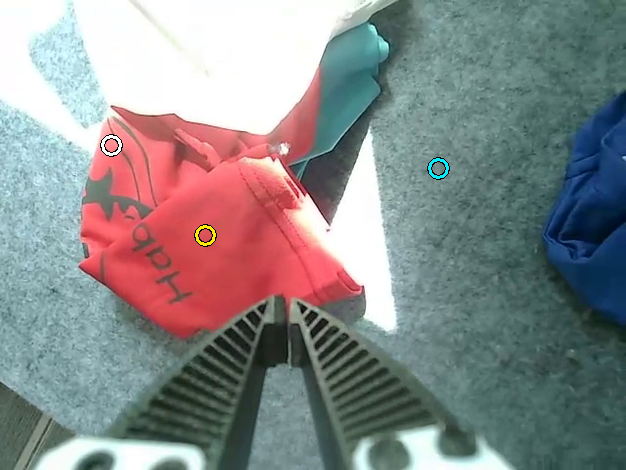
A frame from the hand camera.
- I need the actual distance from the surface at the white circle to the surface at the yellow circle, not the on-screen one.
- 3.1 inches
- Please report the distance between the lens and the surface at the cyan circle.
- 10.9 inches
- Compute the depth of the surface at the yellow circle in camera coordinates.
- 9.0 inches
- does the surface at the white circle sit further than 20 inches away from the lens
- no
